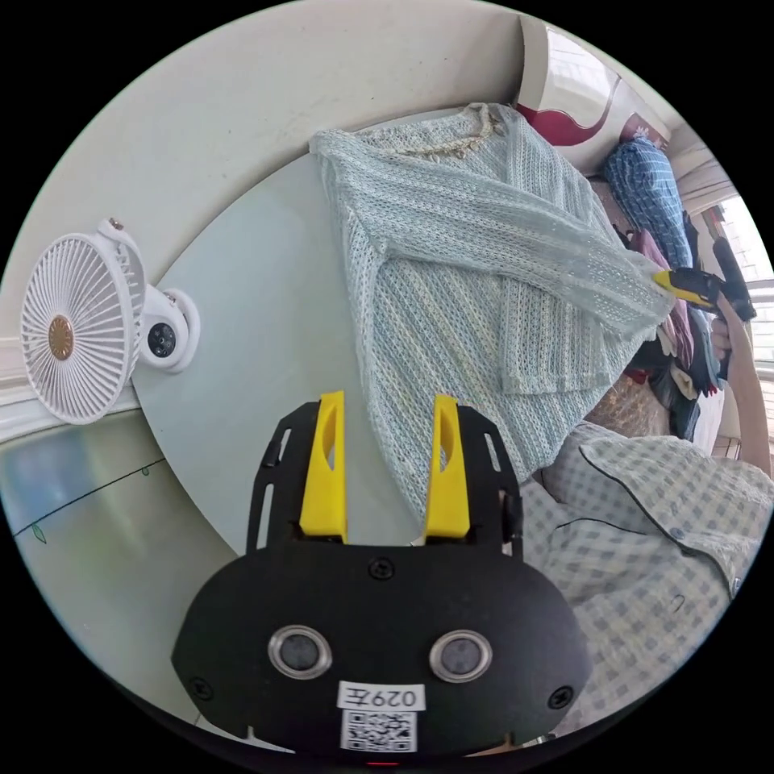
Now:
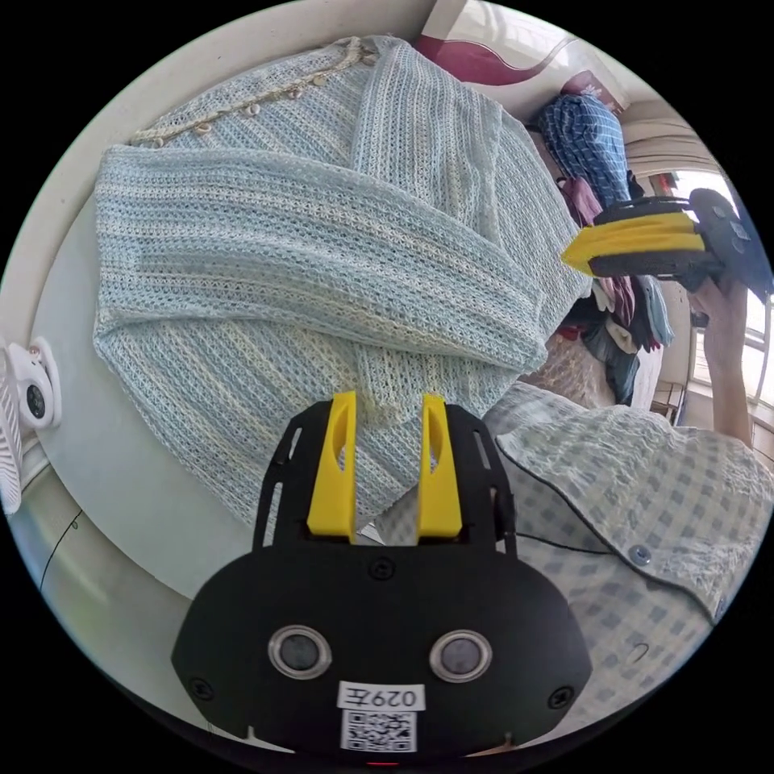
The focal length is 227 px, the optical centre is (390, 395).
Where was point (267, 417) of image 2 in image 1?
[443, 371]
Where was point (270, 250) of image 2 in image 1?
[468, 260]
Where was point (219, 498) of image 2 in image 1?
[373, 434]
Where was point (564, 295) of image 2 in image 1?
[636, 330]
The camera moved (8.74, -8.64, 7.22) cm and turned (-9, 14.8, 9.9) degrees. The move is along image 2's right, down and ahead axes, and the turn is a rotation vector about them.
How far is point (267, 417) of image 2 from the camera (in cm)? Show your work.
Same point in image 1: (443, 371)
Lens distortion: too large to triangulate
Depth by eye: about 17.1 cm
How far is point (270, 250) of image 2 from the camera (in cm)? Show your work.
Same point in image 1: (468, 260)
Lens distortion: too large to triangulate
Depth by eye: about 13.0 cm
